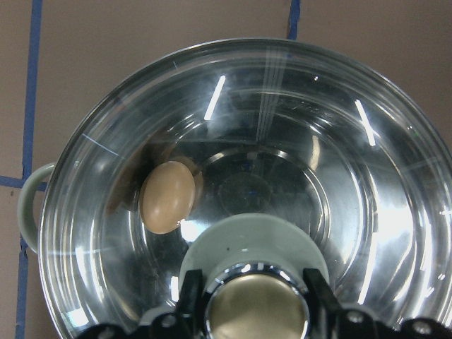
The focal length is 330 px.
(1) Taking horizontal pixel position as a number rising toward the right, does the tan egg at 167,194 score lower than the lid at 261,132?
Solution: Yes
(2) If a cloth were dragged sideways across the view toward the left, which would be the final one it met, the pot handle or the lid?
Solution: The pot handle
(3) Suppose this picture is shown in an ordinary, unmirrored preview. Does the tan egg at 167,194 appear on the right or left side of the pot handle?
Solution: Right
